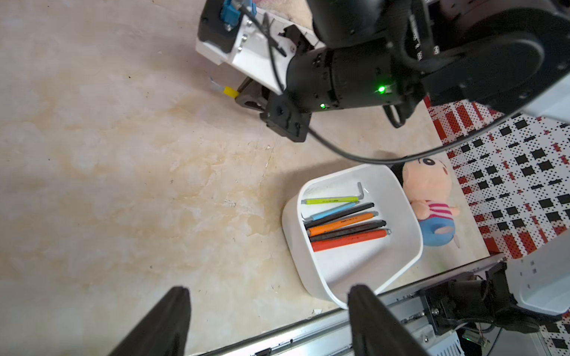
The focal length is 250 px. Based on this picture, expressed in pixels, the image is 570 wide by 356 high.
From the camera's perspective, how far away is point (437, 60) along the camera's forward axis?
164 millimetres

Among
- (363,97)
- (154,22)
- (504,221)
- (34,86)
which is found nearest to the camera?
(363,97)

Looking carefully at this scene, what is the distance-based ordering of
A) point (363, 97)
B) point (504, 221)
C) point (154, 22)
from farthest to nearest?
point (504, 221) > point (154, 22) > point (363, 97)

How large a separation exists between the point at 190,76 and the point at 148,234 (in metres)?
0.238

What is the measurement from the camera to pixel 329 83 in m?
0.219

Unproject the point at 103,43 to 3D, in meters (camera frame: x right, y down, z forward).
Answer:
(-0.258, -0.179, 0.324)

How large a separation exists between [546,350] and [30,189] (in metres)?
1.064

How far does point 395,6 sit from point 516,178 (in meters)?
0.795

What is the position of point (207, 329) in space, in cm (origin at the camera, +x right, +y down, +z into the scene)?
(-8.9, 16.1, 29.4)

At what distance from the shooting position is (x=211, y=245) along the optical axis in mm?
325

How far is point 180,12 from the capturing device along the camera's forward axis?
0.417 meters

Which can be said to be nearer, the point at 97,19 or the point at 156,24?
the point at 97,19

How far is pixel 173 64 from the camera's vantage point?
37.5cm

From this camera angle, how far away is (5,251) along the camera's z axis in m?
0.218

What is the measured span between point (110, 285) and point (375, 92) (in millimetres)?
308

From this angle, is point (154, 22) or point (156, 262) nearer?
point (156, 262)

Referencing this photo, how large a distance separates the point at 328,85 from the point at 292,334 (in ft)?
0.987

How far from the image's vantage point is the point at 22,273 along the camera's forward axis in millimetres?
220

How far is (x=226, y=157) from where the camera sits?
376 millimetres

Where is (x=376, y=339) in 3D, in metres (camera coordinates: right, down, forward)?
(0.025, 0.042, 0.076)

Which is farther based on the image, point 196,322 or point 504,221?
point 504,221

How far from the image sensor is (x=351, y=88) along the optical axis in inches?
8.24

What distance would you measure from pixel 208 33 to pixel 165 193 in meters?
0.195
